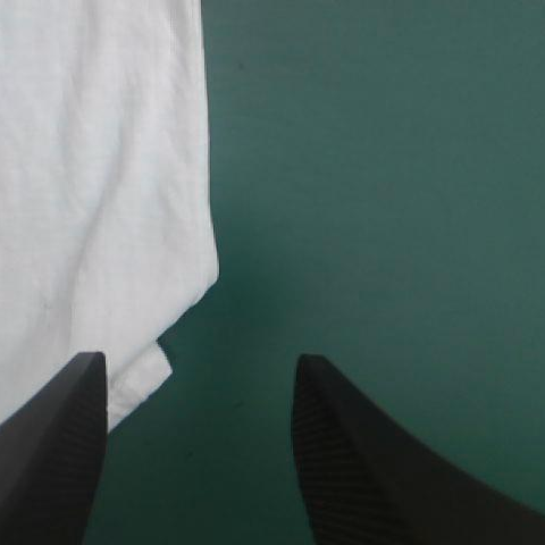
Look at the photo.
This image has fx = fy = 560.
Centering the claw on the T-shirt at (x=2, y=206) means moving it 8.6 centimeters left and 0.2 centimeters up.
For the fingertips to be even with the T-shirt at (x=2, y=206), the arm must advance 13.5 centimeters.
